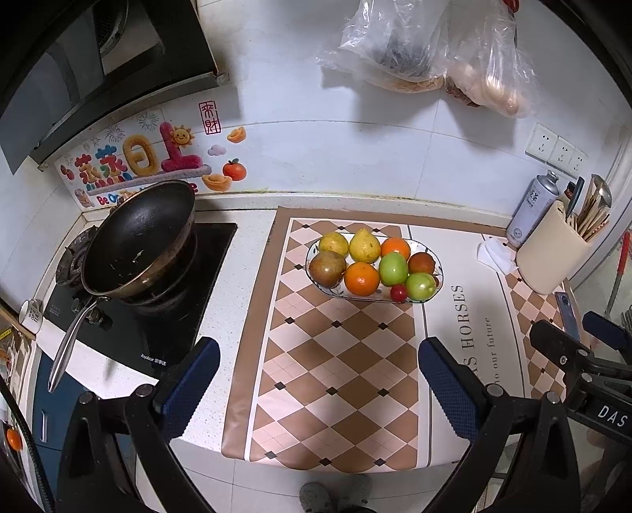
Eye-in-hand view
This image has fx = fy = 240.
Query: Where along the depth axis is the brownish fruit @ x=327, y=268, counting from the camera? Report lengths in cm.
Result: The depth is 40.1 centimetres.
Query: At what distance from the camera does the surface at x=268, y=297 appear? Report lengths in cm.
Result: Approximately 45.2 centimetres.
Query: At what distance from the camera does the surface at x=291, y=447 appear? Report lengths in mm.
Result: Roughly 291 millimetres from the viewpoint.
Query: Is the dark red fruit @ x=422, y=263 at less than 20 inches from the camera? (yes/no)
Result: yes
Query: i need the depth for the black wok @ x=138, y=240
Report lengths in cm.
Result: About 46.5 centimetres.
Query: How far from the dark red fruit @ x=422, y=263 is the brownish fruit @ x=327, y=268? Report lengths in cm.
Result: The distance is about 17.9 centimetres.
